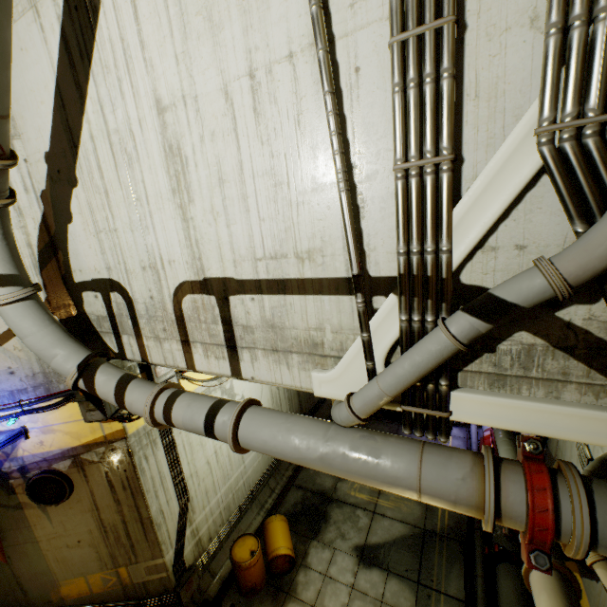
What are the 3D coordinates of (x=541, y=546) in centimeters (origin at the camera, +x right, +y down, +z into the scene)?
(174, 179, 223)

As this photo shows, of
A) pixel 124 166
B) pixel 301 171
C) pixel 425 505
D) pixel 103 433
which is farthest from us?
pixel 425 505

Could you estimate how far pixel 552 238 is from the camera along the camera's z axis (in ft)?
7.20

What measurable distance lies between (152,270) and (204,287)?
0.95 m

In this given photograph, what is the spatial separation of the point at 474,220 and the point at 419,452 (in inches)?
79.5

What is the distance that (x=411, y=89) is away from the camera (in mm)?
2197

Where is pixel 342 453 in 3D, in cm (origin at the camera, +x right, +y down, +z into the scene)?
(38, 145, 293)

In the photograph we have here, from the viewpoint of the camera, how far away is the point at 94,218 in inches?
177

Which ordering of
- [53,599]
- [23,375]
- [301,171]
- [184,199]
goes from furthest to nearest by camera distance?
[53,599]
[23,375]
[184,199]
[301,171]

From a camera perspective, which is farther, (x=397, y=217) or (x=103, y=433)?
(x=103, y=433)

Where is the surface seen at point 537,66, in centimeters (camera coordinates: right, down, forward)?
(153, -154, 198)

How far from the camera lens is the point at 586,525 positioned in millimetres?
2047

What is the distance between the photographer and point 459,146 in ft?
7.49

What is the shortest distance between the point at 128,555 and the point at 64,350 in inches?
220

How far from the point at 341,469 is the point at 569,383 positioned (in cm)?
206

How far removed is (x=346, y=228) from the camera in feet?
8.84

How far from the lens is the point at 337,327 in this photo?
319cm

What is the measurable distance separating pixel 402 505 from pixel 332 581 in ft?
10.4

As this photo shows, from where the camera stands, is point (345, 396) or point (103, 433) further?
point (103, 433)

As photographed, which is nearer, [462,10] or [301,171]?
[462,10]

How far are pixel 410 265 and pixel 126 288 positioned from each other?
414cm

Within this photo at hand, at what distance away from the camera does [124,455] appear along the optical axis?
6.28 m

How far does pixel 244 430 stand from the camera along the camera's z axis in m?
3.47
